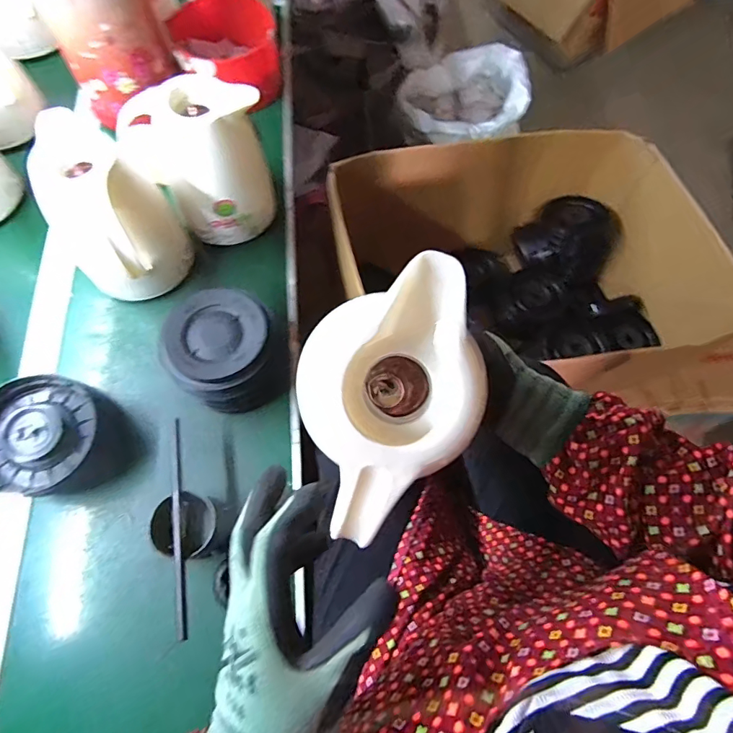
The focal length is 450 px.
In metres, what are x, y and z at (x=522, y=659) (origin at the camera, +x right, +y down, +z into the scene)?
(0.094, 0.176, 0.272)

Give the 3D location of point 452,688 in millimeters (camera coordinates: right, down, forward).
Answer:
(52, 193, 271)

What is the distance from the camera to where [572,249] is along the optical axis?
102.2 cm

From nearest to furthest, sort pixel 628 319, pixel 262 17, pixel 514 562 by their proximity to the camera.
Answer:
pixel 514 562, pixel 262 17, pixel 628 319

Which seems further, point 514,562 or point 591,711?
point 514,562

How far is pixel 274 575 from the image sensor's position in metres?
0.261

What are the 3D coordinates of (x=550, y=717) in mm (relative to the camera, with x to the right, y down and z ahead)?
(98, 187, 241)

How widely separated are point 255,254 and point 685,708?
2.196ft

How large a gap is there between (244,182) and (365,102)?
1.185 metres

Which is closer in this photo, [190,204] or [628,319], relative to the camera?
[190,204]

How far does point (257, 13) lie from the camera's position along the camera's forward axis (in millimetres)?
760

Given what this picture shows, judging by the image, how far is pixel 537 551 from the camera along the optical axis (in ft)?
1.509

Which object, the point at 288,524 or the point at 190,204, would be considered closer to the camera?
the point at 288,524

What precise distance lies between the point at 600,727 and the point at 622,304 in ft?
3.106

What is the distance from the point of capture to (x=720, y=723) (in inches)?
8.00

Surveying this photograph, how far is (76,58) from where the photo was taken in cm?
67.7

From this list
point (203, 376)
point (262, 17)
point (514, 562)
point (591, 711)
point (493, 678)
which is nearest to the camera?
point (591, 711)

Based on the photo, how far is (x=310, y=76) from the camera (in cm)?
150.6

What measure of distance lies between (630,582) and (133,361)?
0.603 meters

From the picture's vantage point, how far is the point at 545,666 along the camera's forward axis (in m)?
0.257

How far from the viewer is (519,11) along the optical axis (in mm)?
1990

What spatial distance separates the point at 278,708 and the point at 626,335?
986mm

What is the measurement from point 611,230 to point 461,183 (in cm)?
36.7
